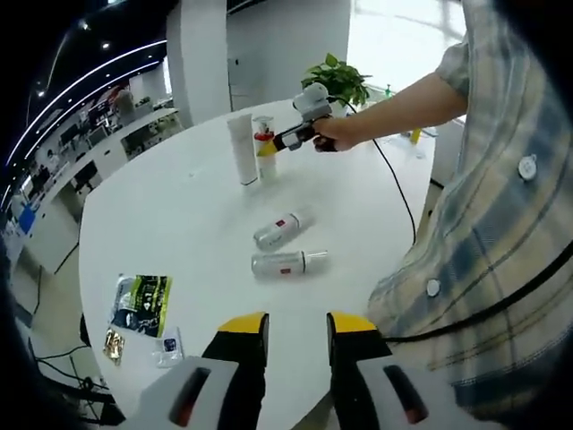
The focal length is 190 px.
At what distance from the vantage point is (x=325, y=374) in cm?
19.5

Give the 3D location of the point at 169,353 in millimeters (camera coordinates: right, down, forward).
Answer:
(-193, 195, 193)

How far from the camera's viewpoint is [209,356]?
0.061 meters

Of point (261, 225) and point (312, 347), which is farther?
point (261, 225)

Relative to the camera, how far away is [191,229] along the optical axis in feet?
1.180

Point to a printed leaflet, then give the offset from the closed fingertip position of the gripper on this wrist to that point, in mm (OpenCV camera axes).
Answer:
(141,305), offset (-278, 92, 112)

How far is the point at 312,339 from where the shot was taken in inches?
9.04

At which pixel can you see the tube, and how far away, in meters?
(242, 150), 0.348 meters

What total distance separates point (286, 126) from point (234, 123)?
1.757 ft

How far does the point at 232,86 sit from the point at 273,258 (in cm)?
377.6

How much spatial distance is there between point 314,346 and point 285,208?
27.6 centimetres

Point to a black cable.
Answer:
(401,193)

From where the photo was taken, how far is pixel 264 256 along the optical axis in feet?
0.960

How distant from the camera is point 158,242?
335mm

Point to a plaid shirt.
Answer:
(501, 225)

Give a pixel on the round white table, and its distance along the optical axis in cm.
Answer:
(170, 215), 38.8 cm

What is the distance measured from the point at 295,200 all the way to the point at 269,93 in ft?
9.713

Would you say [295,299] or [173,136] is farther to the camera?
[173,136]

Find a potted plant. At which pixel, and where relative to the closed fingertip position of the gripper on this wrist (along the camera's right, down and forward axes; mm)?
[336, 79], offset (209, -786, 592)

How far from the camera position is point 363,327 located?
84mm

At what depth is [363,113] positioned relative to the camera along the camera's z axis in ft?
0.954

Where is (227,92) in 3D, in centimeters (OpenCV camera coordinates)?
(-100.6, -201.0, 218.2)

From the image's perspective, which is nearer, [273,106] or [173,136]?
[173,136]
